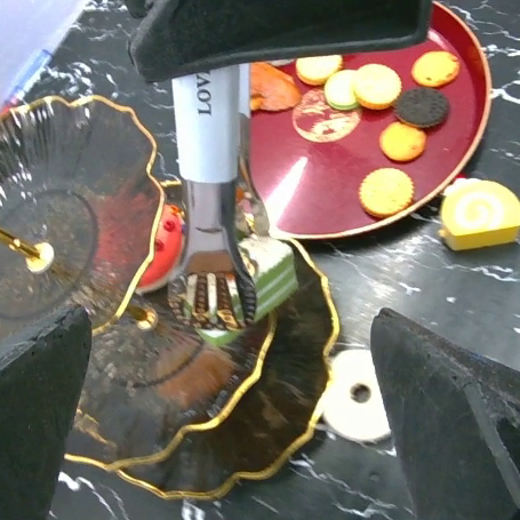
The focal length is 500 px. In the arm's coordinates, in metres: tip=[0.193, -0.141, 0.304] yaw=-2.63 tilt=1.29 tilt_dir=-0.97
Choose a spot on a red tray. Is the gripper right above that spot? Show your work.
Red tray: at (311, 168)
Where the gripper would land: (333, 406)
Gap right in the image ≈ -0.009 m
Gap up in the image ≈ 0.232 m
Image right, in the arm's axes = (cos(yaw), sin(yaw)) = (cos(-2.63), sin(-2.63)) = (-0.872, -0.490)
Image up, in the arm's axes = (-sin(yaw), cos(yaw)) = (0.490, -0.872)
Move = gap right · image right + gap up · image up = -0.009 · (-0.872, -0.490) + 0.232 · (0.490, -0.872) = (0.122, -0.198) m
Goal = tip + move = (0.193, -0.141) + (0.122, -0.198) = (0.315, -0.339) m
Length of the move = √(0.122² + (-0.198)²) = 0.233 m
Lined up (within 0.02 m)? 0.233 ≥ 0.02, so no
